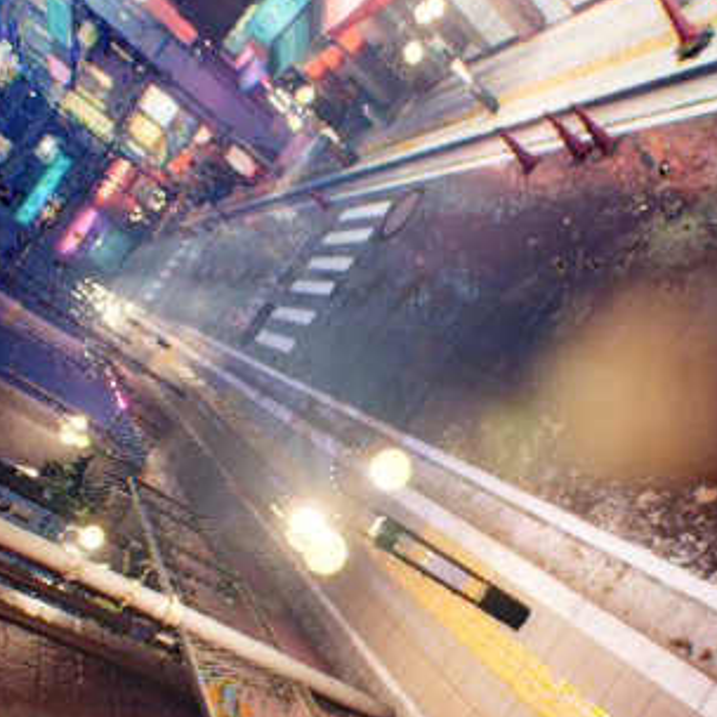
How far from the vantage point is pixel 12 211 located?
78.2 meters

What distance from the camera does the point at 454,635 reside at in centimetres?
661

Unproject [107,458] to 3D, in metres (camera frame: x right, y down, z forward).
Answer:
(-6.51, 2.77, 20.26)

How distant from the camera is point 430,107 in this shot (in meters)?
18.8

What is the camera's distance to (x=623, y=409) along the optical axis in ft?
23.0

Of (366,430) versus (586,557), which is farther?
(366,430)

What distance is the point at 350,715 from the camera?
6639 millimetres

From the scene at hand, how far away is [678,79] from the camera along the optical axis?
9951 millimetres

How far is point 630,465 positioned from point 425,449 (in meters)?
3.49

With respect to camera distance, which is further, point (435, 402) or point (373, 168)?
point (373, 168)

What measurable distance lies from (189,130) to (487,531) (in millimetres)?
30792

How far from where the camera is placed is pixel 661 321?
7.39 m

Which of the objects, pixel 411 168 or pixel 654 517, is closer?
pixel 654 517

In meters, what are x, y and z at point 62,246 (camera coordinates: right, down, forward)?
(-28.57, -10.16, 79.53)

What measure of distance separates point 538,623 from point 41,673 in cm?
500

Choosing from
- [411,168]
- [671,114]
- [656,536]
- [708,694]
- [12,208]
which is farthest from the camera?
[12,208]

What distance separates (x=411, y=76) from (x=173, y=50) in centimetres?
1590

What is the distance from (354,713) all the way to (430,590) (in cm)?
146

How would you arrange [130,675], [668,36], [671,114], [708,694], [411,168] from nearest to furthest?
1. [708,694]
2. [130,675]
3. [671,114]
4. [668,36]
5. [411,168]

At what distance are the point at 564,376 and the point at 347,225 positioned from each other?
11992 millimetres

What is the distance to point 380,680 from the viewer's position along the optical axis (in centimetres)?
703

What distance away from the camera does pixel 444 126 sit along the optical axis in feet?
55.3

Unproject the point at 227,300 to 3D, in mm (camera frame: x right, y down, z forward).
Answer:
(-4228, -1703, 26157)
